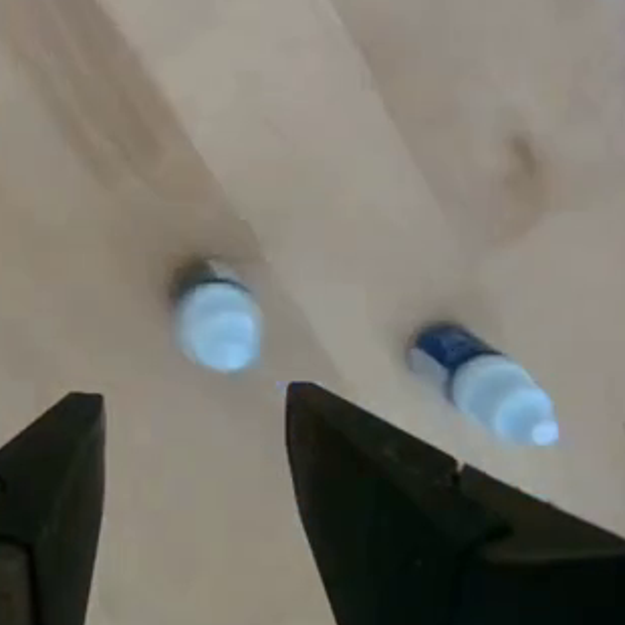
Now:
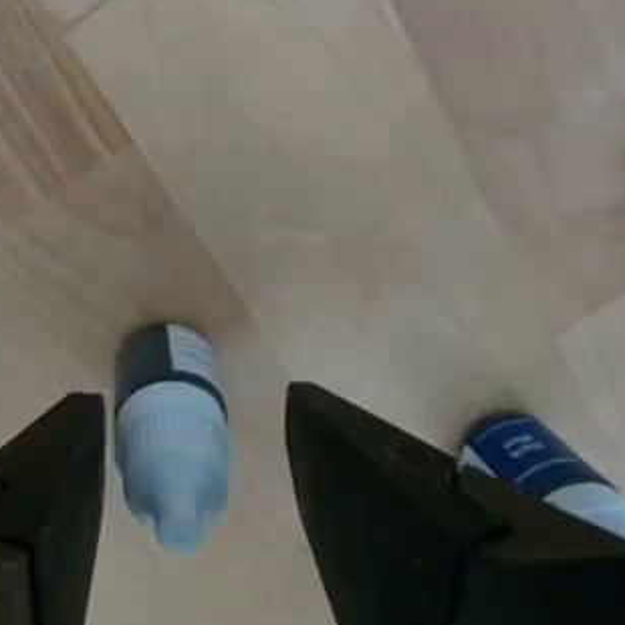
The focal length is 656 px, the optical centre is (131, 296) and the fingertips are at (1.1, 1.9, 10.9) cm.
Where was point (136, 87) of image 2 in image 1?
[192, 103]
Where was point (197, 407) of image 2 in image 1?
[233, 301]
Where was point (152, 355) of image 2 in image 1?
[199, 274]
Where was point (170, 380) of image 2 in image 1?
[215, 281]
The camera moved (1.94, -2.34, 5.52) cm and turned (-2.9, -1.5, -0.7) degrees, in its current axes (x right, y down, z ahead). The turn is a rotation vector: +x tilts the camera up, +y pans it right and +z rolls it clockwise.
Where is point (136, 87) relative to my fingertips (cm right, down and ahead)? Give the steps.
In image 1: (192, 103)
Lens distortion: small
Without the rotation = (192, 103) rotated by (2.9, 1.5, 0.7) degrees = (213, 67)
Shift in x = 213 - 136 = 77 px
Pixels from centre = 213 - 131 = 82 px
Depth = (focal length * move right - pixels from centre * move ahead) / shift = (656 * 1.94 - 82 * 5.52) / 77 = (1272.64 - 452.64) / 77 = 820 / 77 = 10.6 cm
Right of the camera = (x - centre x) * depth / focal length = (136 - 131) * 10.6 / 656 = 0.1 cm
Down from the camera = (y - centre y) * depth / focal length = (87 - 296) * 10.6 / 656 = -3.4 cm
From the fingertips = (right, down, depth) - fingertips = (0.1, -3.4, 10.6) - (1.1, 1.9, 10.9) = (-1.0, -5.3, -0.3) cm
Between the fingers? no
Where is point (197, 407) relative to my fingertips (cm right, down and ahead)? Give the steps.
In image 1: (233, 301)
Lens distortion: small
Without the rotation = (233, 301) rotated by (2.9, 1.5, 0.7) degrees = (251, 269)
Shift in y = 269 - 407 = -138 px
Pixels from centre = 269 - 296 = -27 px
Depth = (focal length * move down - pixels from centre * move ahead) / shift = (656 * (-2.34) - (-27) * 5.52) / (-138) = (-1535.04 - (-149.04)) / (-138) = -1386 / (-138) = 10.0 cm
Right of the camera = (x - centre x) * depth / focal length = (197 - 131) * 10.0 / 656 = 1.0 cm
Down from the camera = (y - centre y) * depth / focal length = (407 - 296) * 10.0 / 656 = 1.7 cm
From the fingertips = (right, down, depth) - fingertips = (1.0, 1.7, 10.0) - (1.1, 1.9, 10.9) = (-0.1, -0.2, -0.9) cm
Between the fingers? yes
